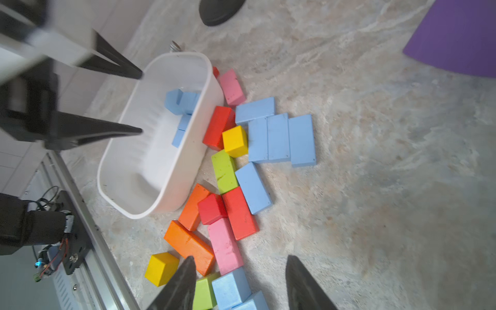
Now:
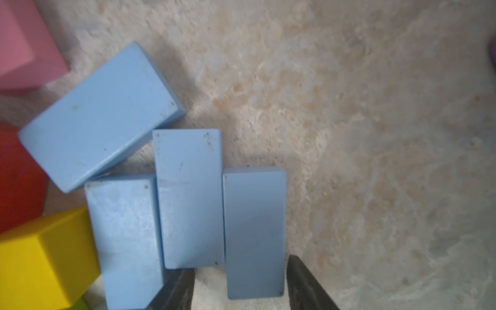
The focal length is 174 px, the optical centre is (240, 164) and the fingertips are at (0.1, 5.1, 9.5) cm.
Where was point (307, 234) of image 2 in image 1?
[329, 137]
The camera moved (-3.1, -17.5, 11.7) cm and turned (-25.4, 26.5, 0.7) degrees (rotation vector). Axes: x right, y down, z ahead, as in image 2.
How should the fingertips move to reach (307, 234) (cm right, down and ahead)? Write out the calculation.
Same point in image 1: (329, 137)
Lens distortion: small
Without the rotation = (329, 137) rotated by (25.4, -26.5, -0.7) degrees = (247, 53)
Disparity in y = 53 - 234 = -181 px
Pixels from centre = 53 - 164 = -111 px
Depth = (focal length * move down - pixels from centre * move ahead) / disparity = (174 * (-17.5) - (-111) * 11.7) / (-181) = (-3045 - (-1298.7)) / (-181) = -1746.3 / (-181) = 9.6 cm
Right of the camera ≈ 3.7 cm
Down from the camera ≈ 3.6 cm
From the fingertips = (right, down, depth) - fingertips = (3.7, 3.6, 9.6) - (0.1, 5.1, 9.5) = (3.6, -1.5, 0.1) cm
Would the fingertips close on that exact spot? maybe
